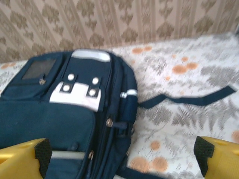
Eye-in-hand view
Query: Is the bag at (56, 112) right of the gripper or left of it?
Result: Left, judging by the image.
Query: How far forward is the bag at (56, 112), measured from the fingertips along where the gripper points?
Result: 0.167 metres or so.
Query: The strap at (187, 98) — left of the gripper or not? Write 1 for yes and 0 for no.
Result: 0
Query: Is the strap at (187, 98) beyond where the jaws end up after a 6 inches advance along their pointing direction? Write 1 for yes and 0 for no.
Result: 1
